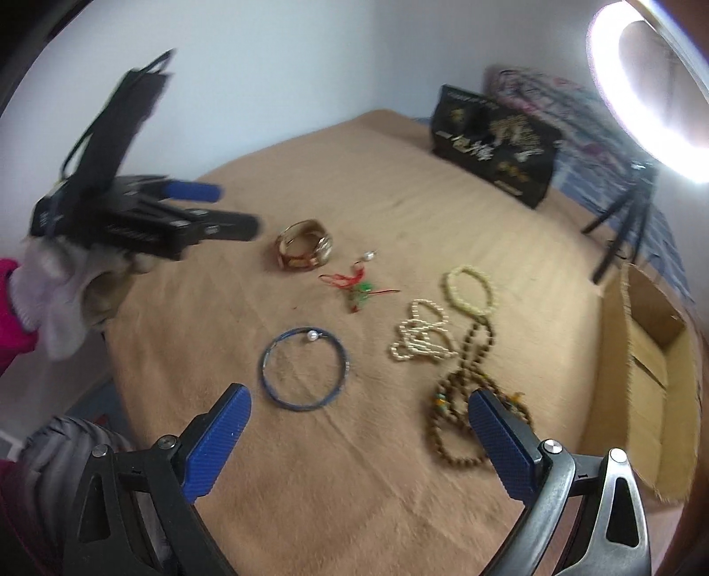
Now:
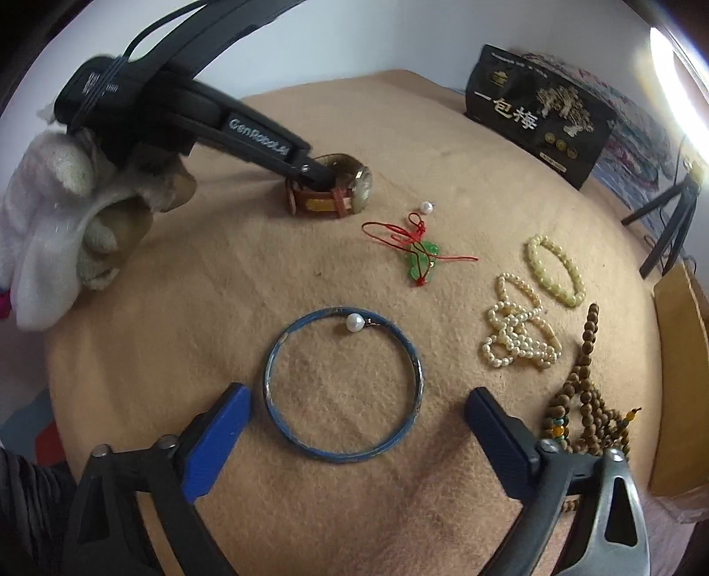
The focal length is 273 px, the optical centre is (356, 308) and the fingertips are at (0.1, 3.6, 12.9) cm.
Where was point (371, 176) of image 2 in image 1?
[331, 238]
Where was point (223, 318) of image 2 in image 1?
[239, 335]
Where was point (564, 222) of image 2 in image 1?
[498, 247]
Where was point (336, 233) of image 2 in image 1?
[306, 280]
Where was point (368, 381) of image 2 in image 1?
[318, 367]
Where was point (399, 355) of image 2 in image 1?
[337, 353]
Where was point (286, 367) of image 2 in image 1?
[274, 360]
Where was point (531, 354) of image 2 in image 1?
[426, 353]
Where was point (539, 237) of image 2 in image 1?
[461, 266]
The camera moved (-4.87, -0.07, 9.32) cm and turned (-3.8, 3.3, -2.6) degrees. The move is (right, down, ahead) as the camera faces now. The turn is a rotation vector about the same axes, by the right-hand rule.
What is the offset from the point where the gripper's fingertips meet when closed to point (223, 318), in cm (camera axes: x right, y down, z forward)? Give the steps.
Same point in image 1: (239, 335)
Lens distortion: small
Corrected for the turn = (239, 335) rotated by (3.8, -3.3, 2.6) degrees = (220, 311)
Shift in y = 311 - 318 = -7 px, too small to triangulate
Estimated depth ≈ 12.5 cm
Right of the camera ≈ -6.6 cm
Down from the camera ≈ 0.5 cm
From the fingertips = (right, down, depth) - fingertips = (-6.6, 0.5, 12.5) - (0.1, 3.6, 12.9) = (-6.7, -3.1, -0.4) cm
Between the fingers? no
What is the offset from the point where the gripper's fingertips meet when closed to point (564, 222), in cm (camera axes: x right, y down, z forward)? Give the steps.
Same point in image 1: (498, 247)
Lens distortion: too large to triangulate
Estimated depth ≈ 20.4 cm
Right of the camera ≈ 20.8 cm
Down from the camera ≈ -8.6 cm
From the fingertips = (right, down, depth) - fingertips = (20.8, -8.6, 20.4) - (0.1, 3.6, 12.9) = (20.7, -12.2, 7.5) cm
Between the fingers? no
